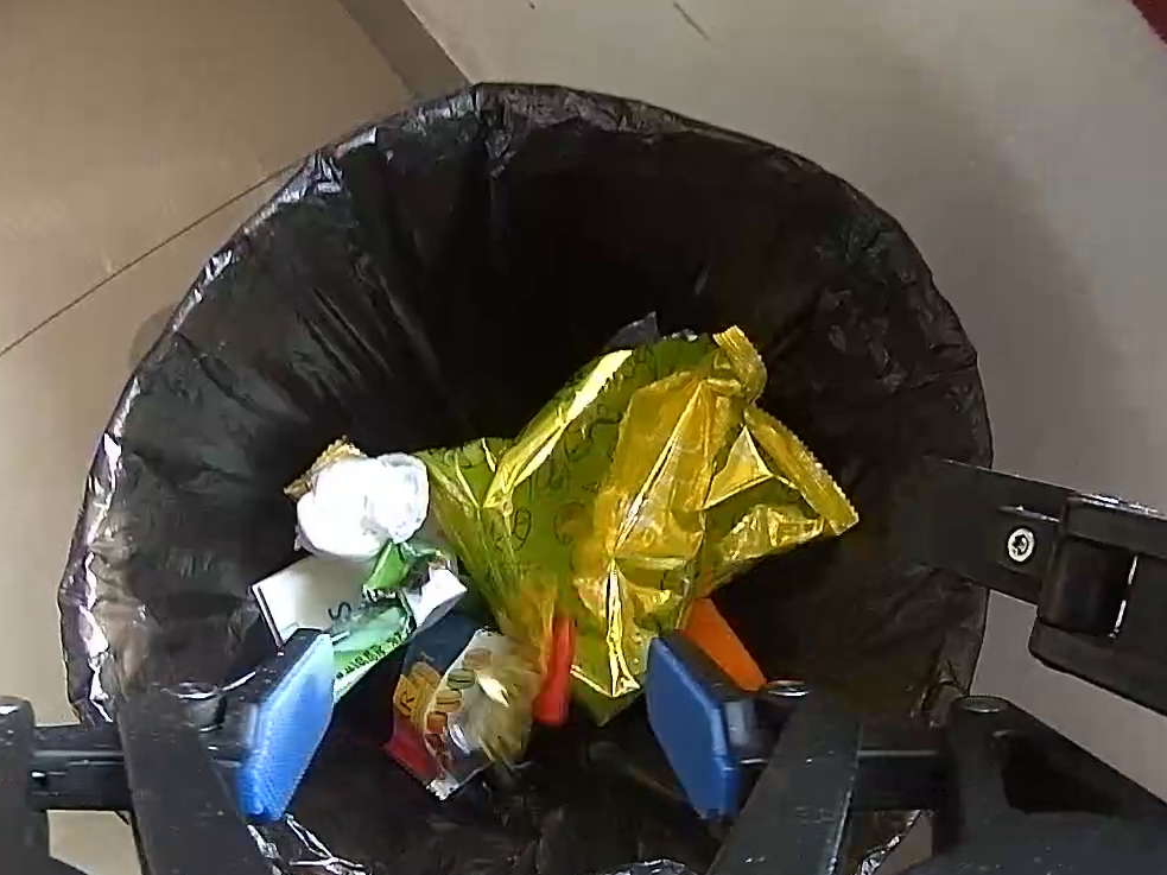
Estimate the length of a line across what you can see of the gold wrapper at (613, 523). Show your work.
True span ≈ 14.0 cm
Edge pixels: (487, 601), (778, 422)
Span in the image = √((778 - 487)² + (601 - 422)²) = 342 px
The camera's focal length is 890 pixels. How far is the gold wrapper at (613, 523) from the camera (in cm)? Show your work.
Distance = focal length × true span / span in the image = 890 × 14.0 / 342 = 36.4 cm
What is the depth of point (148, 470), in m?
0.258
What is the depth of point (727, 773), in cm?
9.3
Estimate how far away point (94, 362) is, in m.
0.645
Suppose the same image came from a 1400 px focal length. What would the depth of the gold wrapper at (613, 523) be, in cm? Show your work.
Distance = focal length × true span / span in the image = 1400 × 14.0 / 342 = 57.3 cm
